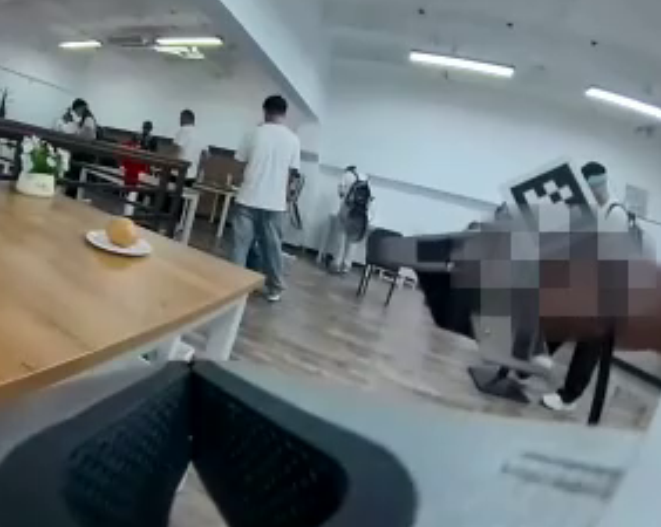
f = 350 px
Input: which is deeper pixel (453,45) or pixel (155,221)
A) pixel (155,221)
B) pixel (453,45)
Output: B) pixel (453,45)
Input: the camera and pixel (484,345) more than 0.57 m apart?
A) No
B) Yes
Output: A) No
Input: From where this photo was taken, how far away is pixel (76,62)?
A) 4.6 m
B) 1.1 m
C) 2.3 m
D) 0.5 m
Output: A) 4.6 m
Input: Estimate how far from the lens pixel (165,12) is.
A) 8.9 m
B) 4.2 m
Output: B) 4.2 m
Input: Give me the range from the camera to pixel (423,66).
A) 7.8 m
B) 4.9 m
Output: B) 4.9 m
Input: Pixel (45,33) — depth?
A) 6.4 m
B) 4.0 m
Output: B) 4.0 m
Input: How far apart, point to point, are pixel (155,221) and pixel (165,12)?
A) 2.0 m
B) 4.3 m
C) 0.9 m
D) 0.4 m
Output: B) 4.3 m
